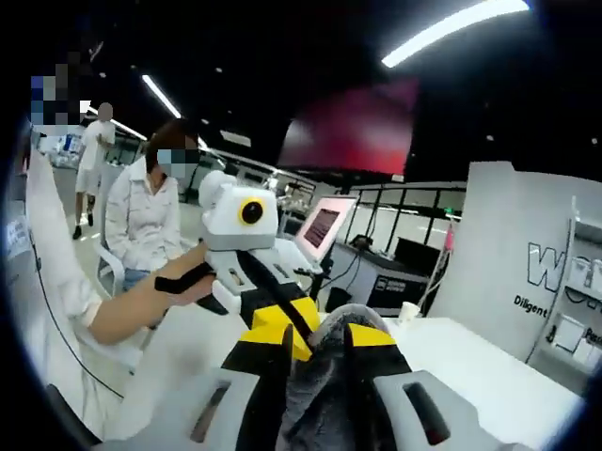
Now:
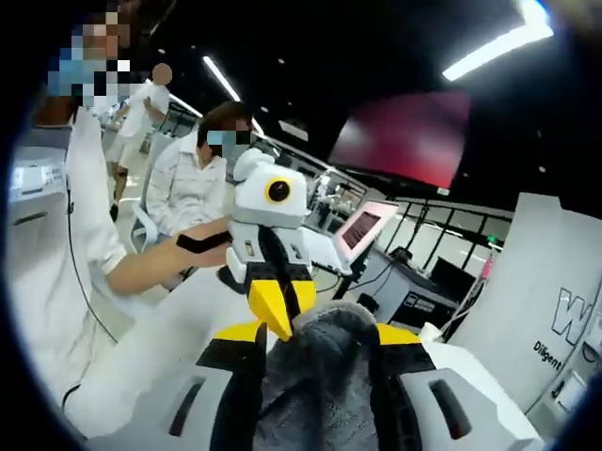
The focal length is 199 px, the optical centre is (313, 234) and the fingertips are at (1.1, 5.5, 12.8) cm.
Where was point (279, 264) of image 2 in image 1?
[272, 287]
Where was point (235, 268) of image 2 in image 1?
[226, 300]
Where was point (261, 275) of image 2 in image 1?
[261, 303]
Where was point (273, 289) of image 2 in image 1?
[277, 315]
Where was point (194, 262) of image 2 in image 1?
[176, 301]
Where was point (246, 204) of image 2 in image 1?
[220, 231]
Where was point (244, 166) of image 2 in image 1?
[209, 191]
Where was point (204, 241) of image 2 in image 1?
[183, 279]
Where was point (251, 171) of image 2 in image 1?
[219, 196]
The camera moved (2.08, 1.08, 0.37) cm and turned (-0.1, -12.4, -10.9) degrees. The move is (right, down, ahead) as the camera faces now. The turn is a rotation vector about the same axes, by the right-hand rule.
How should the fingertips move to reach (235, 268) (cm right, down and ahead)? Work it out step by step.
In image 1: (226, 300)
Lens distortion: too large to triangulate
Depth ≈ 15.9 cm
Right of the camera ≈ -6.7 cm
Down from the camera ≈ 2.9 cm
Offset = (right, down, depth) - fingertips = (-6.7, 2.9, 15.9) - (1.1, 5.5, 12.8) = (-7.8, -2.6, 3.1) cm
Between the fingers? no
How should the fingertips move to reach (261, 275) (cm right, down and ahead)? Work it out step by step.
In image 1: (261, 303)
Lens distortion: too large to triangulate
Depth ≈ 15.0 cm
Right of the camera ≈ -4.1 cm
Down from the camera ≈ 3.2 cm
Offset = (right, down, depth) - fingertips = (-4.1, 3.2, 15.0) - (1.1, 5.5, 12.8) = (-5.2, -2.3, 2.2) cm
Between the fingers? no
